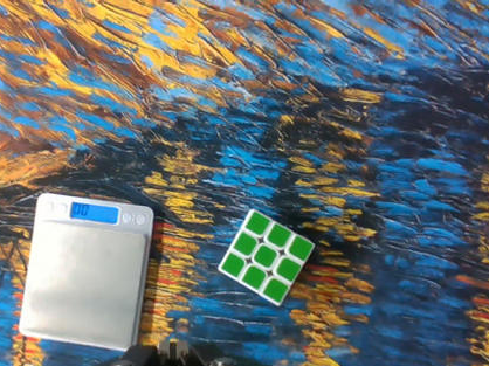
Measure the width of the scale at pixel column 91, row 233 from the image. Reply in plain English. -> 0.103 m or so.
how wide the green-faced sticker cube at pixel column 266, row 257 is? Reply in plain English. -> roughly 0.055 m
Measure the green-faced sticker cube at pixel column 266, row 257 to the scale at pixel column 91, row 233, straight line. Reply in plain English. -> 0.154 m or so.
